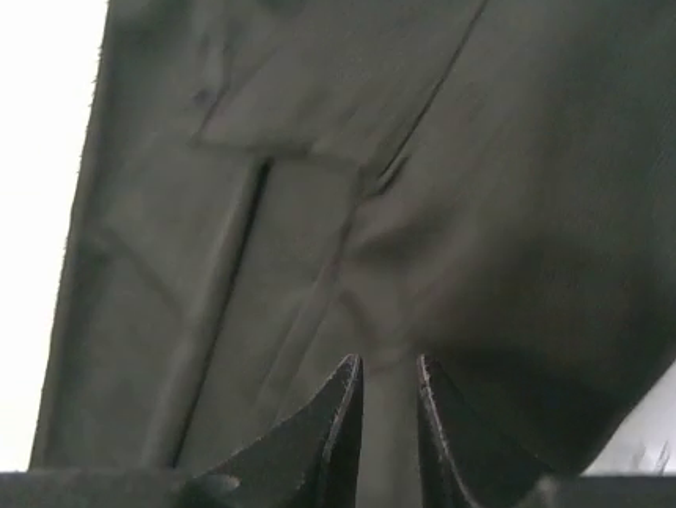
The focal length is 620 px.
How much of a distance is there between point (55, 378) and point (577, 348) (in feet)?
0.971

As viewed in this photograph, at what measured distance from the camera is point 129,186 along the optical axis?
0.272 metres

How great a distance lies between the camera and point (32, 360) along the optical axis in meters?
0.378

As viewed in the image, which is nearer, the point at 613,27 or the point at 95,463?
the point at 613,27

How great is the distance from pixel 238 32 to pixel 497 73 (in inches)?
3.90

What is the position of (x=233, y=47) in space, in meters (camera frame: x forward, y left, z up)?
(0.216, 0.035, 0.069)

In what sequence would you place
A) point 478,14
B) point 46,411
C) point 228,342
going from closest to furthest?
point 478,14 → point 228,342 → point 46,411

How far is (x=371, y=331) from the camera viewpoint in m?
0.187

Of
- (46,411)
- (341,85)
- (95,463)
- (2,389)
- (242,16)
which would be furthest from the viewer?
(2,389)

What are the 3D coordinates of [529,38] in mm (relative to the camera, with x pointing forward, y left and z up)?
(144, -45, 51)

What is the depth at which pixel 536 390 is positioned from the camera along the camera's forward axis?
0.156m

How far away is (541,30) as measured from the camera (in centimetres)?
14.2

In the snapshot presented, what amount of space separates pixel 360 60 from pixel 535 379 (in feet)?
0.333

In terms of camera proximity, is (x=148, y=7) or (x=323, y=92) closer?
(x=323, y=92)

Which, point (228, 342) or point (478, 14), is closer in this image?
point (478, 14)

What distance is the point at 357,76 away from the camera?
0.181 m

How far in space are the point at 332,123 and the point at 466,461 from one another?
12.6cm

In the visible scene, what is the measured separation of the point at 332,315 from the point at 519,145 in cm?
8.2

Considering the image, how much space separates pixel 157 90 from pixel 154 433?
0.490 feet

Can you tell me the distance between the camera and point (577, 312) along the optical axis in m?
0.144

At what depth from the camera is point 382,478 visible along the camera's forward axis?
0.190m

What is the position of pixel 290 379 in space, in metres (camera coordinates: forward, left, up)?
(0.216, 0.016, -0.044)

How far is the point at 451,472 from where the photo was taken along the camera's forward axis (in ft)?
0.255
